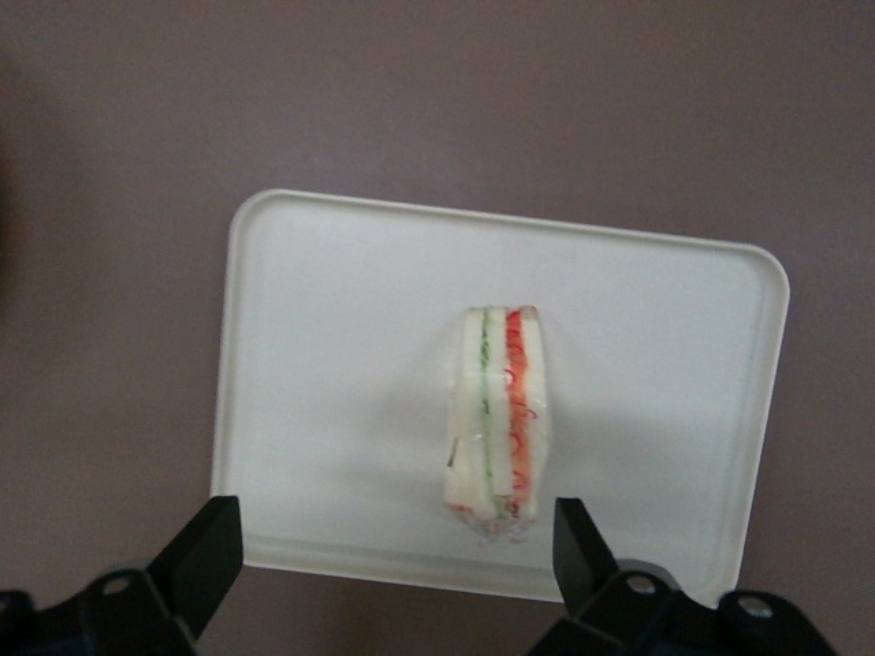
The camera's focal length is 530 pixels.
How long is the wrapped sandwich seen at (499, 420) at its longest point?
around 14.5 cm
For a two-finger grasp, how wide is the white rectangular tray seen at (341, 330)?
around 27.0 cm
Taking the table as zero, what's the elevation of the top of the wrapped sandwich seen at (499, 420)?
around 9.3 cm
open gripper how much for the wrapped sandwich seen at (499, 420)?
around 5.9 cm
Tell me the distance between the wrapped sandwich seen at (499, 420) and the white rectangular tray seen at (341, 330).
around 13.2 cm
